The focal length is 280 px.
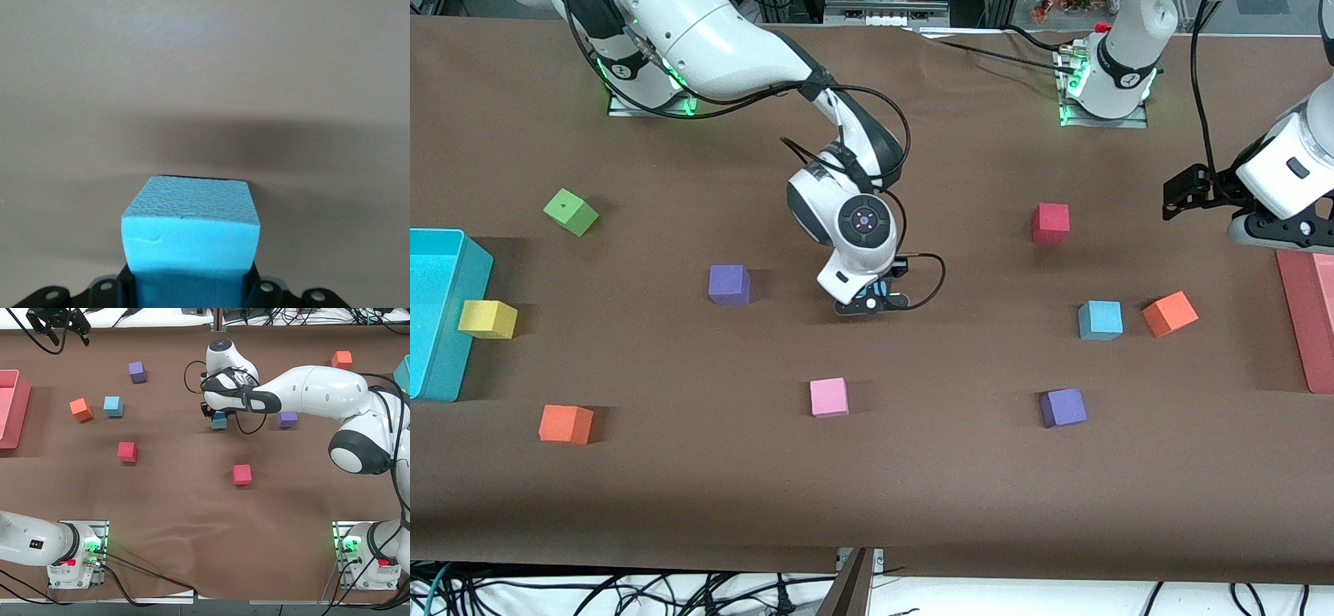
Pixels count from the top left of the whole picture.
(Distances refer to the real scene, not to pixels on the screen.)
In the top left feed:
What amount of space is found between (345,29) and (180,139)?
120mm

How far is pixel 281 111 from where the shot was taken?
0.582 ft

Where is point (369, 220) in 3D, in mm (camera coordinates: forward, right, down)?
(192, 116, 47)

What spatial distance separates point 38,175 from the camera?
0.197m

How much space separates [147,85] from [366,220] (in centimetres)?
17.5

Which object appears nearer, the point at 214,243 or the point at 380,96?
the point at 214,243

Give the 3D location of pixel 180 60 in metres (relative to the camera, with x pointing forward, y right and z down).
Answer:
(0.172, -0.015, -0.057)

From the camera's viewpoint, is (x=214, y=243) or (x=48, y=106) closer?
(x=214, y=243)

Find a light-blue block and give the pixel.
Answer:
[189, 227]

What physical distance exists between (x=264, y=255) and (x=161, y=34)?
0.166 metres

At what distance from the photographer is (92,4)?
0.547 feet

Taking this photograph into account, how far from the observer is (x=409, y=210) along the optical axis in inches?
7.41

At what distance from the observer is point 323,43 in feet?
0.544

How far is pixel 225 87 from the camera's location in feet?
0.575

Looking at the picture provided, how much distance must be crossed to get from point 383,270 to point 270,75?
167mm

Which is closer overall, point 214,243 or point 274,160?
point 214,243

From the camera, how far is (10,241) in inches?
8.35

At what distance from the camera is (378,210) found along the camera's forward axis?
0.189m
